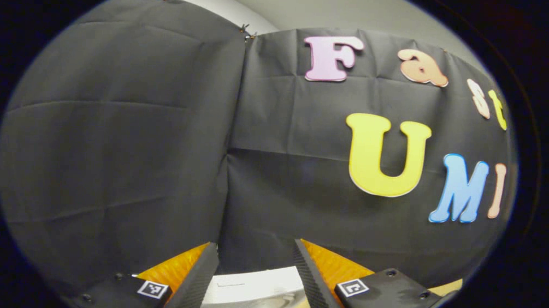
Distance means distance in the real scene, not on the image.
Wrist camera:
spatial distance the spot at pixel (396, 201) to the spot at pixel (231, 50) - 107.2 cm
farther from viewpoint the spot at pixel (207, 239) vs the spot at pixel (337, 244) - the spot at pixel (207, 239)
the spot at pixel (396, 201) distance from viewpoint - 51.9 cm
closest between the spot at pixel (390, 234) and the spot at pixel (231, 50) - the spot at pixel (390, 234)
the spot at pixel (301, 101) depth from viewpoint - 68.7 cm
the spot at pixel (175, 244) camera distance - 58.7 cm
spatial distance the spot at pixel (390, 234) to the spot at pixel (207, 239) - 84.7 cm
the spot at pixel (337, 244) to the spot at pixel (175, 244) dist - 70.9 cm
